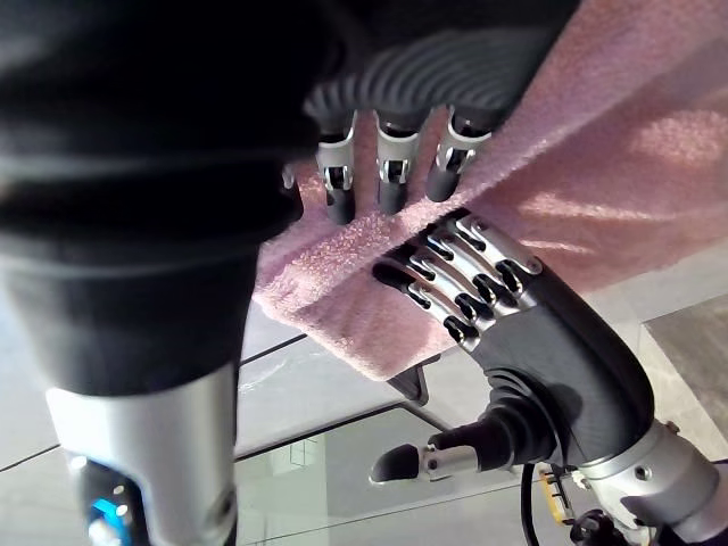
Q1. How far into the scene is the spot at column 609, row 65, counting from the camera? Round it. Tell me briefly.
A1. Roughly 16 centimetres.

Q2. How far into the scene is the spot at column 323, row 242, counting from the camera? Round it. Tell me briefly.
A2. Roughly 20 centimetres.

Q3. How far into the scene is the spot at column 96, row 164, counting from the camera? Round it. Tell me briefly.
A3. Roughly 4 centimetres.

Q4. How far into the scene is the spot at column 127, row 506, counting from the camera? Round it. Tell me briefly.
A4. Roughly 7 centimetres.

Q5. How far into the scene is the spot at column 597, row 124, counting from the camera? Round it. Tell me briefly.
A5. Roughly 19 centimetres.

